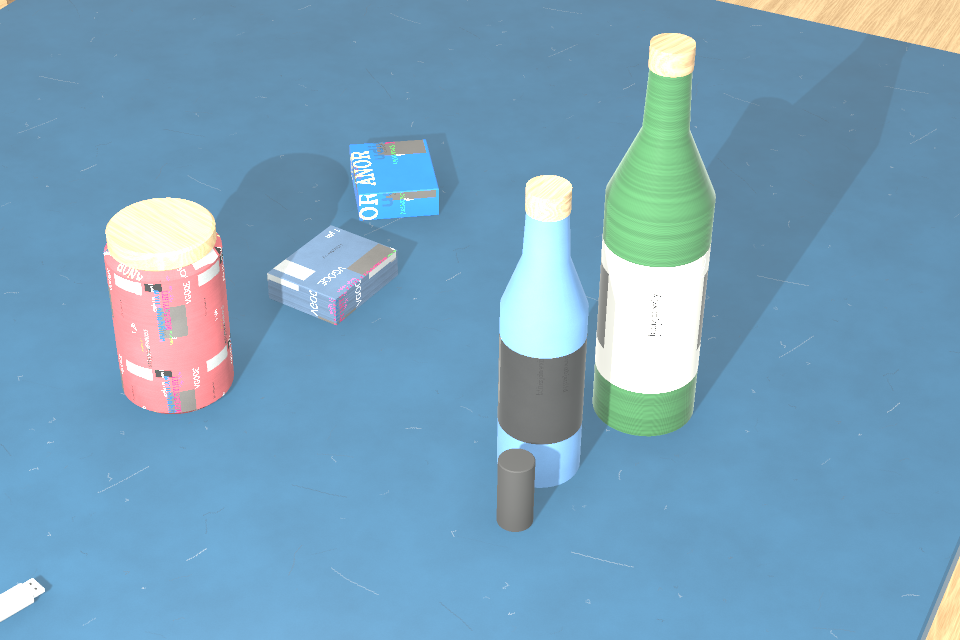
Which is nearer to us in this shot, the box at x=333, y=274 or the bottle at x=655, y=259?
The bottle.
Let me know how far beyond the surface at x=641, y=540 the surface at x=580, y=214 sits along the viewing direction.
Around 0.34 m.
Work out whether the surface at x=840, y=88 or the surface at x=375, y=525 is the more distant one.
The surface at x=840, y=88.
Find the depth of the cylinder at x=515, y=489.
Around 1.17 m.
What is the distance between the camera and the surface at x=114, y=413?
Around 1.30 m.
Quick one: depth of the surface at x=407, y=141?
Around 1.57 m.
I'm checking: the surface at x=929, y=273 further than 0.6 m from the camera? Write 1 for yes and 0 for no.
1
